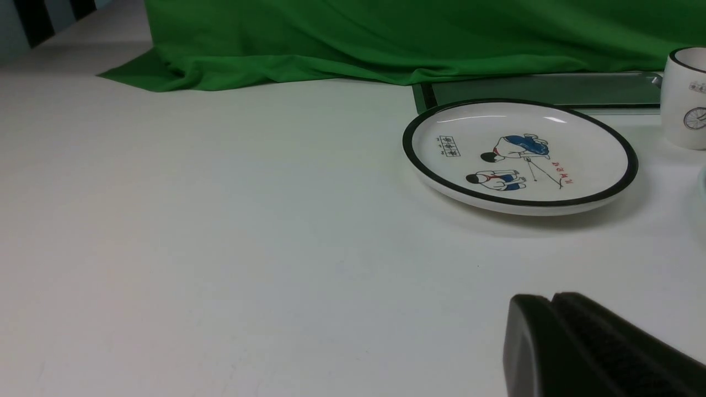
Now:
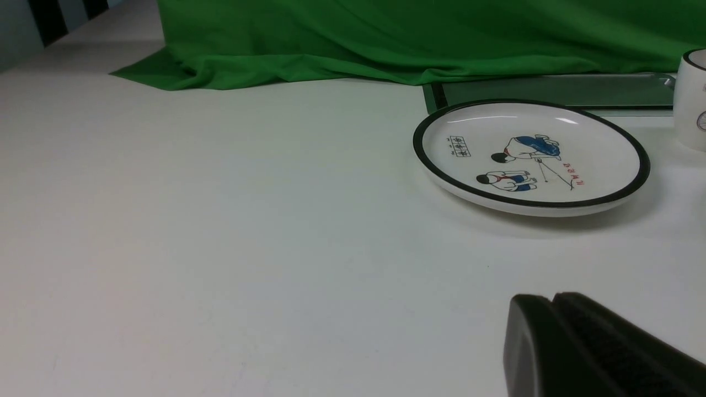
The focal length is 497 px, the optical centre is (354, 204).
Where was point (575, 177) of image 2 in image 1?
[563, 176]
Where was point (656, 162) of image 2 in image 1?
[643, 160]
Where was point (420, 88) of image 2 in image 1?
[409, 88]
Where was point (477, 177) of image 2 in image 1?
[467, 177]
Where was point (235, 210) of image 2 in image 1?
[224, 212]
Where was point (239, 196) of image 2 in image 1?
[228, 197]
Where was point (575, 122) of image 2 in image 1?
[563, 121]
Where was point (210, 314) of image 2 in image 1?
[200, 317]
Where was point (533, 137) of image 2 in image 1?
[522, 136]
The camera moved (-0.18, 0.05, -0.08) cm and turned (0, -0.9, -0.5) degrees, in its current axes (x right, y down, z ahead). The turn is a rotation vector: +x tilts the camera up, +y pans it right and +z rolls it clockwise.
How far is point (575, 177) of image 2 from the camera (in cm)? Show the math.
Match in image 1: (563, 176)
Lens distortion: small
Corrected for the turn = (563, 176) rotated by (0, 0.9, 0.5) degrees = (572, 178)
Parallax in x = 572 - 575 = -3 px, too small to triangulate
Estimated depth: about 40.9 cm
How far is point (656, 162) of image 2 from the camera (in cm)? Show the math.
Match in image 1: (643, 160)
Lens distortion: small
Corrected for the turn = (643, 160) rotated by (0, 0.9, 0.5) degrees = (654, 162)
Parallax in x = 654 - 656 = -2 px, too small to triangulate
Estimated depth: about 44.1 cm
